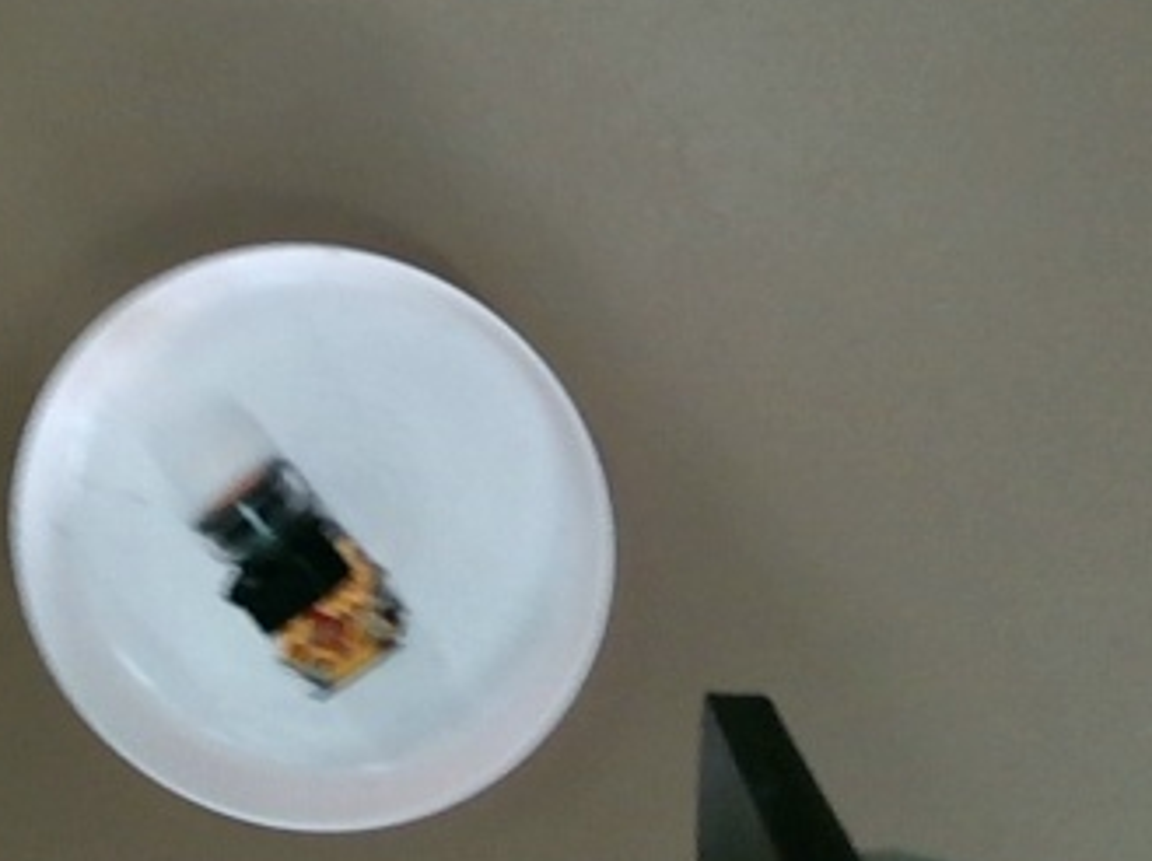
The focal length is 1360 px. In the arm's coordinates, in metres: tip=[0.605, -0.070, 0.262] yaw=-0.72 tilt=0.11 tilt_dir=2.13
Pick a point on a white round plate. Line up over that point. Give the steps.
White round plate: pixel (439, 439)
Going straight down, the gripper lands at: (450, 357)
Gap right in the image ≈ -0.004 m
Gap up in the image ≈ -0.026 m
Image right, in the arm's axes = (cos(yaw), sin(yaw)) = (cos(-0.72), sin(-0.72)) = (0.752, -0.659)
Image up, in the arm's axes = (-sin(yaw), cos(yaw)) = (0.659, 0.752)
Move = gap right × image right + gap up × image up = -0.004 × (0.752, -0.659) + (-0.026) × (0.659, 0.752) = (-0.020, -0.017) m
Goal = tip + move = (0.605, -0.070) + (-0.020, -0.017) = (0.585, -0.087) m
Length of the move = √((-0.020)² + (-0.017)²) = 0.026 m
Already lined up (within 0.02 m)? 0.026 ≥ 0.02, so no
